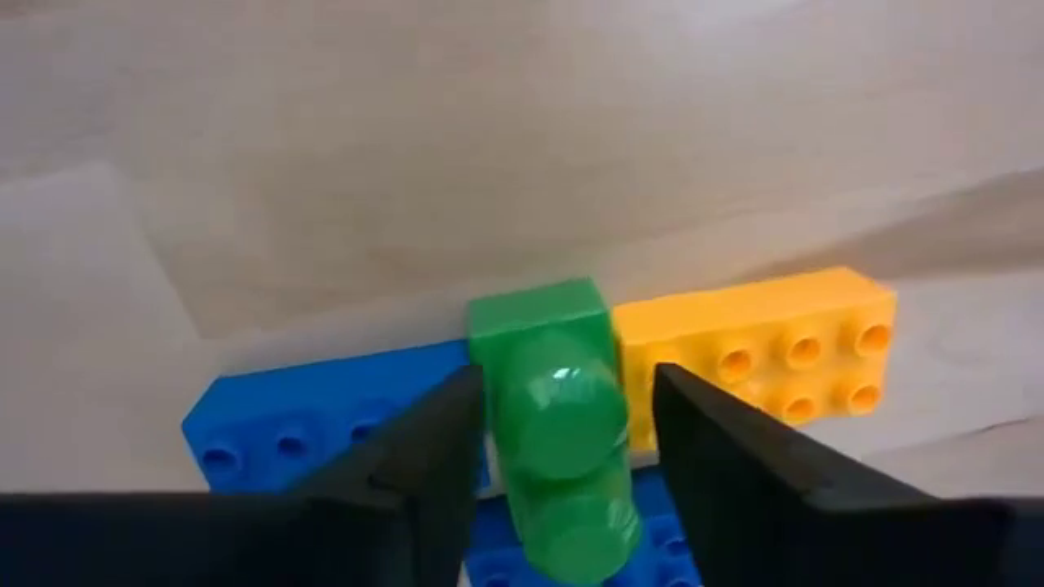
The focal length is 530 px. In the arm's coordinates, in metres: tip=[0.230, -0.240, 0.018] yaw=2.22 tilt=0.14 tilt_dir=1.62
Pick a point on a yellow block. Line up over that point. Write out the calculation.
Yellow block: pixel (767, 349)
Going straight down, the gripper lands at: (574, 390)
Offset right in the picture ≈ 0.044 m
Offset up in the picture ≈ 0.005 m
Picture right, in the arm's axes = (cos(yaw), sin(yaw)) = (cos(2.22), sin(2.22)) = (-0.605, 0.797)
Picture up, in the arm's axes = (-sin(yaw), cos(yaw)) = (-0.797, -0.605)
Move = offset right × picture right + offset up × picture up = 0.044 × (-0.605, 0.797) + 0.005 × (-0.797, -0.605) = (-0.031, 0.032) m
Goal = tip + move = (0.230, -0.240) + (-0.031, 0.032) = (0.199, -0.208) m
Length of the move = √((-0.031)² + 0.032²) = 0.045 m
Lined up before moving (within 0.02 m)? 0.045 ≥ 0.02, so no
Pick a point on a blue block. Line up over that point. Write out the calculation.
Blue block: pixel (312, 428)
Going straight down, the gripper lands at: (574, 390)
Offset right in the picture ≈ -0.055 m
Offset up in the picture ≈ -0.006 m
Picture right, in the arm's axes = (cos(yaw), sin(yaw)) = (cos(2.22), sin(2.22)) = (-0.605, 0.797)
Picture up, in the arm's axes = (-sin(yaw), cos(yaw)) = (-0.797, -0.605)
Move = offset right × picture right + offset up × picture up = -0.055 × (-0.605, 0.797) + (-0.006) × (-0.797, -0.605) = (0.038, -0.040) m
Goal = tip + move = (0.230, -0.240) + (0.038, -0.040) = (0.268, -0.280) m
Length of the move = √(0.038² + (-0.040)²) = 0.055 m
Lined up before moving (within 0.02 m)? 0.055 ≥ 0.02, so no
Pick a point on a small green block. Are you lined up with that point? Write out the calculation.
Small green block: pixel (555, 428)
Going straight down, the gripper lands at: (574, 390)
Offset right in the picture ≈ -0.006 m
Offset up in the picture ≈ 0.002 m
Picture right, in the arm's axes = (cos(yaw), sin(yaw)) = (cos(2.22), sin(2.22)) = (-0.605, 0.797)
Picture up, in the arm's axes = (-sin(yaw), cos(yaw)) = (-0.797, -0.605)
Move = offset right × picture right + offset up × picture up = -0.006 × (-0.605, 0.797) + 0.002 × (-0.797, -0.605) = (0.002, -0.006) m
Goal = tip + move = (0.230, -0.240) + (0.002, -0.006) = (0.232, -0.246) m
Length of the move = √(0.002² + (-0.006)²) = 0.006 m
Lined up (within 0.02 m)? 0.006 < 0.02, so yes
